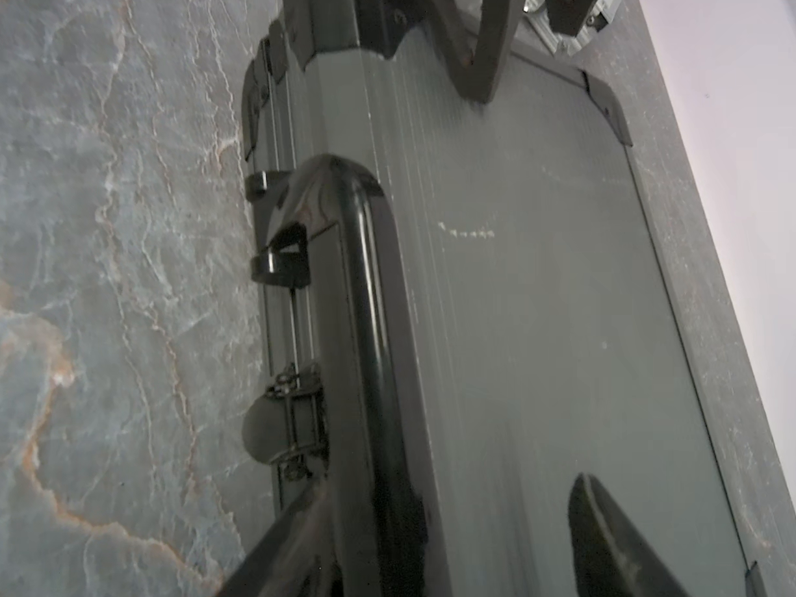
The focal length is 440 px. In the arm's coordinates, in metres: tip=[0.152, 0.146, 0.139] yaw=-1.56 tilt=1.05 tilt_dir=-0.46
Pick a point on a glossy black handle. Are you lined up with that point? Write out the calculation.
Glossy black handle: at (367, 317)
Spot straight below the gripper: (418, 503)
Error right in the picture ≈ -0.018 m
Error up in the picture ≈ 0.040 m
Picture right, in the arm's axes = (cos(yaw), sin(yaw)) = (cos(-1.56), sin(-1.56)) = (0.011, -1.000)
Picture up, in the arm's axes = (-sin(yaw), cos(yaw)) = (1.000, 0.011)
Move = error right × picture right + error up × picture up = -0.018 × (0.011, -1.000) + 0.040 × (1.000, 0.011) = (0.040, 0.018) m
Target = tip + move = (0.152, 0.146) + (0.040, 0.018) = (0.192, 0.164) m
Length of the move = √(0.040² + 0.018²) = 0.044 m
Lined up (within 0.02 m)? 0.044 ≥ 0.02, so no
